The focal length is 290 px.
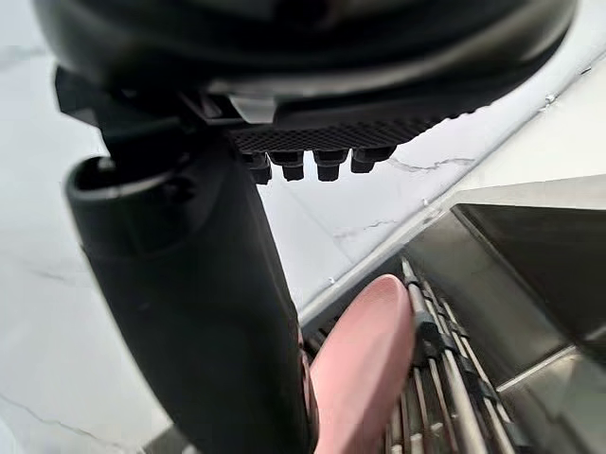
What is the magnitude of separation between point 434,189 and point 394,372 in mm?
368

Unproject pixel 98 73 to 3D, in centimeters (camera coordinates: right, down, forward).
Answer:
(-3.5, -2.6, 4.8)

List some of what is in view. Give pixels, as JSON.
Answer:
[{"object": "rack bars", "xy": [445, 373]}, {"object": "plate", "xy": [364, 363]}]

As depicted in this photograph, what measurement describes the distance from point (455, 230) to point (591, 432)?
186 mm

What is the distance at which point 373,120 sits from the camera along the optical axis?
0.07 metres

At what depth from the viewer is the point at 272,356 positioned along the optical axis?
0.220 feet

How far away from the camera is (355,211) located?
0.49 meters

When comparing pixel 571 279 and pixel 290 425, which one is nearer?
pixel 290 425

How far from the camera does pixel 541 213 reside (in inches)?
5.79

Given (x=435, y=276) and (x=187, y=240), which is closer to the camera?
(x=187, y=240)

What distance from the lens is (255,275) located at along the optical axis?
6.2 centimetres

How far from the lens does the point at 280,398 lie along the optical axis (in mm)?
71

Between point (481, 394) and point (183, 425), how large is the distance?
135 millimetres

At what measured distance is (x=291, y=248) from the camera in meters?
0.52

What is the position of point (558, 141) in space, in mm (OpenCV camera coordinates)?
(335, -120, 380)

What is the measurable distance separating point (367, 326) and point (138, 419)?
670 mm

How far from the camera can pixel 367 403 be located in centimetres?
14.7

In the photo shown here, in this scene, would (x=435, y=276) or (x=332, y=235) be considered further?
(x=332, y=235)
